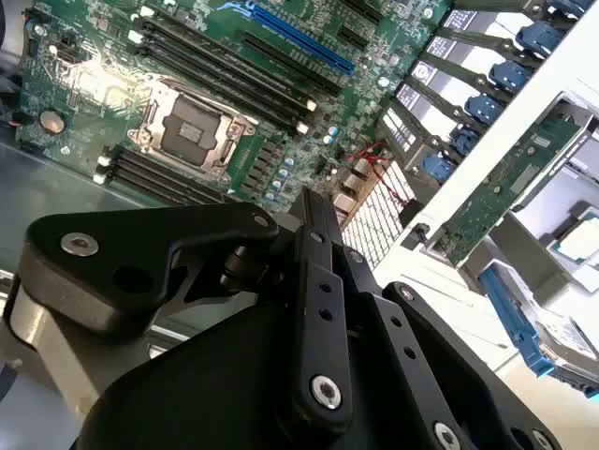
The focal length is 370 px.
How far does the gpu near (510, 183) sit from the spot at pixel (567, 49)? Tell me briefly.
I'd say 17.3cm.
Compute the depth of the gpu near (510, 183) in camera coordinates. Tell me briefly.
It's about 31.8cm away.
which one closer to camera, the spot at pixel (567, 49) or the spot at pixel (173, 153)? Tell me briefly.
The spot at pixel (567, 49) is nearer the lens.
